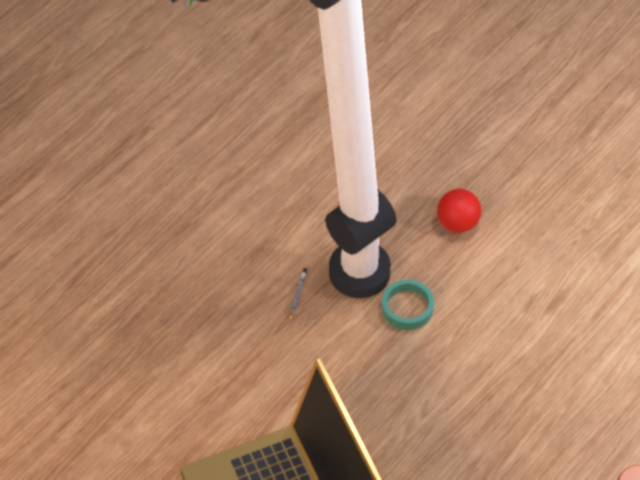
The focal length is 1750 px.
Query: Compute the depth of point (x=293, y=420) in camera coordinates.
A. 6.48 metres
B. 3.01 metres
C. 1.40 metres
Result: B.
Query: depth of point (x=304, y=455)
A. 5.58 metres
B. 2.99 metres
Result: B.
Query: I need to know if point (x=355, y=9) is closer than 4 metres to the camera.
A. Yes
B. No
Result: A.
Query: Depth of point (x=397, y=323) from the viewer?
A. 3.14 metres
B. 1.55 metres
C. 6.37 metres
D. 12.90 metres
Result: A.
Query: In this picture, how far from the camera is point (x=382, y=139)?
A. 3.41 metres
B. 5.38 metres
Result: A.
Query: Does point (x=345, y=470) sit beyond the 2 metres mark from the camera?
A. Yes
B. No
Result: A.
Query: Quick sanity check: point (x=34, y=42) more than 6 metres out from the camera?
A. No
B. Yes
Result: A.
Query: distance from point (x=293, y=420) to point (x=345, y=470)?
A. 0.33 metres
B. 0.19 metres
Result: B.
